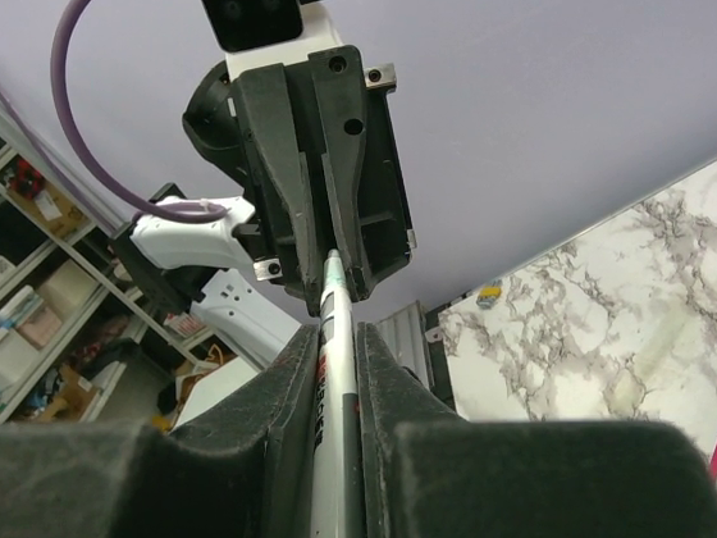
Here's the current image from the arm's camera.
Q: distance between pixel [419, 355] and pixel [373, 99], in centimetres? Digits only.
59.4
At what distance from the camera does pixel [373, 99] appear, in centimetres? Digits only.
23.9
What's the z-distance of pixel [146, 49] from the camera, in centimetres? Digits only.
67.5
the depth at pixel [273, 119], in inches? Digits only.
8.4
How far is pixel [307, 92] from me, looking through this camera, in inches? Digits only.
8.8
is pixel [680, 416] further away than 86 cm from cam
No.
